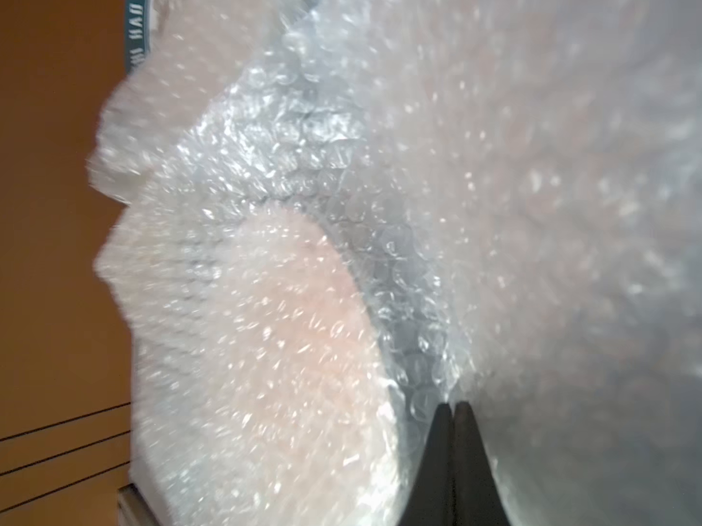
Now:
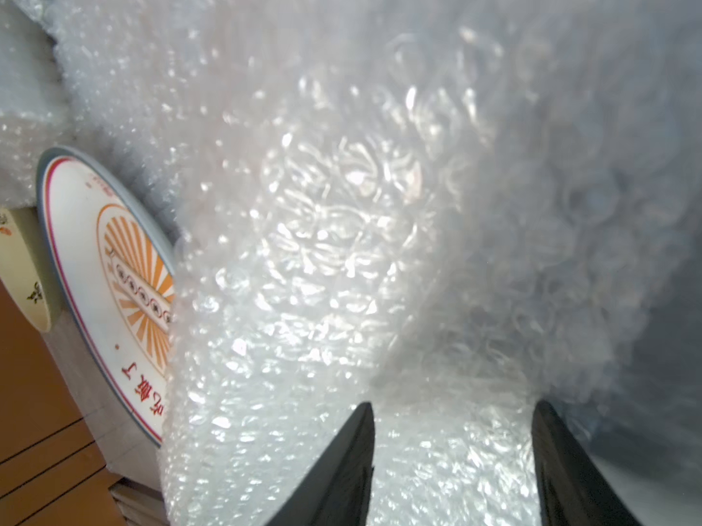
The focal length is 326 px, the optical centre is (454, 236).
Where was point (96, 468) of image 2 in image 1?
[119, 462]
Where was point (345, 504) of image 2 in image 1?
on the gripper
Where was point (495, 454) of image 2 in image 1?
out of view
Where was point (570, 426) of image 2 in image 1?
moved
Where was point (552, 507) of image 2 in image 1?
on the gripper
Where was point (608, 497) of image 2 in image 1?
on the gripper
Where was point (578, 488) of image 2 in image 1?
on the gripper
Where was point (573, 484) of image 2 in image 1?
on the gripper
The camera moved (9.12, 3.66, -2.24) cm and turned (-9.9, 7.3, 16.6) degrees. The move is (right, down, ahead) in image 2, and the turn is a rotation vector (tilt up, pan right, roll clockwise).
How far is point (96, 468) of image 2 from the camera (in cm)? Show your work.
Same point in image 1: (119, 462)
Lens distortion: small, but non-square pixels can throw off triangulation
Depth ~ 46.6 cm
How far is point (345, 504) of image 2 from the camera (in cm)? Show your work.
Same point in image 1: it moves with the camera, so can't triangulate
Depth ~ 7.3 cm
